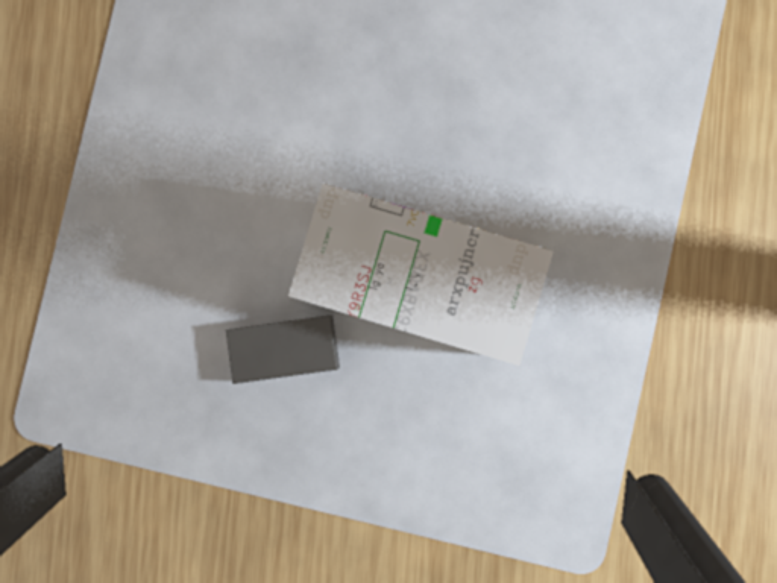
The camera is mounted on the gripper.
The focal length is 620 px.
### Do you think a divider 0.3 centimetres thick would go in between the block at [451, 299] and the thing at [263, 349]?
yep

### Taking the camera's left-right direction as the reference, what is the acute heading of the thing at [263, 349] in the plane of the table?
8°

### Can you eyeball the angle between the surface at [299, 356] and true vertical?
90°

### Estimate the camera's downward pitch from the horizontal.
87°

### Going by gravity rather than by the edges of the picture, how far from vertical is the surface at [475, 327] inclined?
90°

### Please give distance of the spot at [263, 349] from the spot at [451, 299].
14.5 centimetres

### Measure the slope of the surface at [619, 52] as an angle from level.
0°

